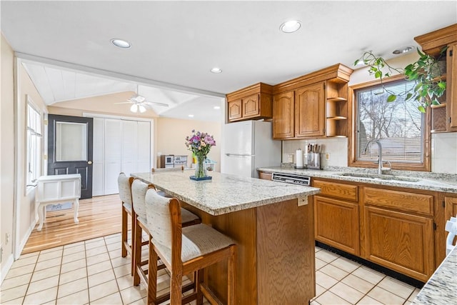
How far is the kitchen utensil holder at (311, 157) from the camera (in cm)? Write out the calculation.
Edges: (312, 143), (312, 169)
Real span: about 39.0 cm
Apparent span = 169 - 143 = 26 px
Focal length: about 210 px
Distance from the camera = focal length * real span / apparent span = 210 * 39.0 / 26 = 315.0 cm
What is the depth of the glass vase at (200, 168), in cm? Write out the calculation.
Edges: (200, 155), (200, 178)
Real span: about 23.0 cm
Apparent span = 178 - 155 = 23 px
Distance from the camera = focal length * real span / apparent span = 210 * 23.0 / 23 = 210.0 cm
